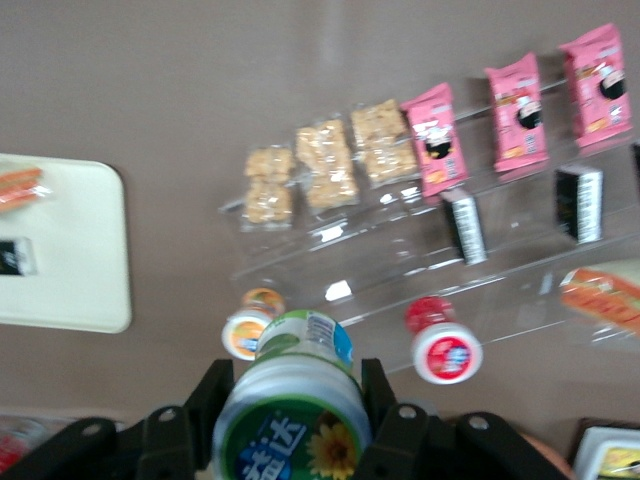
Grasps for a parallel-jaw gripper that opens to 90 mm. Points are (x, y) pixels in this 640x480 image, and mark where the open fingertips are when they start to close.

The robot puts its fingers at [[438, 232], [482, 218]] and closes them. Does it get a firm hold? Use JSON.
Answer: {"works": true}

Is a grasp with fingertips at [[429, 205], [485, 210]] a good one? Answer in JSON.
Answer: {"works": true}

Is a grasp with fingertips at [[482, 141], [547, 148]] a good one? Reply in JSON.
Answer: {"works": true}

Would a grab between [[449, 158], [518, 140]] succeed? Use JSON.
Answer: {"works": false, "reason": "finger_hits_object"}

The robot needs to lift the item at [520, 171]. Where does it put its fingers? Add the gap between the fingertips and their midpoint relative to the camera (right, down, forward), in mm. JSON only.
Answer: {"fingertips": [[474, 135], [545, 115]], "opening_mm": 88, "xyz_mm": [229, -142, 472]}

